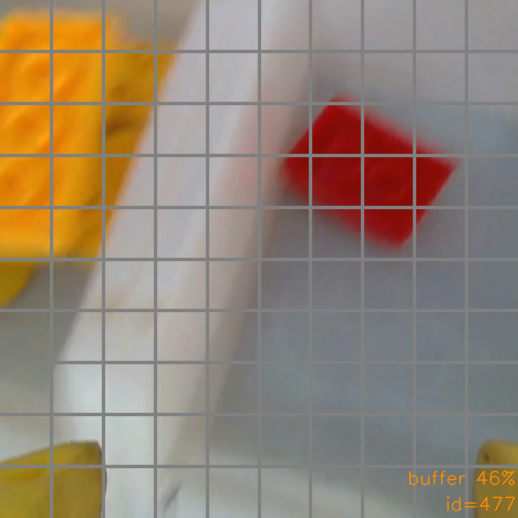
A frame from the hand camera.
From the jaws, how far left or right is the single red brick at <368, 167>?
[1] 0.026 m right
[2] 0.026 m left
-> 1
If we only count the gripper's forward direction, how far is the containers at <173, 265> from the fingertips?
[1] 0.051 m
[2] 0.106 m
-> 1
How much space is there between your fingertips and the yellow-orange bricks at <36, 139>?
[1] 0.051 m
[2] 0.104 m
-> 2
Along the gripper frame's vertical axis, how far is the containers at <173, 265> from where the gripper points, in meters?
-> 0.009 m up
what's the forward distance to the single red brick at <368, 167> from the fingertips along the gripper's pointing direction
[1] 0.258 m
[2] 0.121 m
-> 2
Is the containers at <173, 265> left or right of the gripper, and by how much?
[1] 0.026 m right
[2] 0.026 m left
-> 2
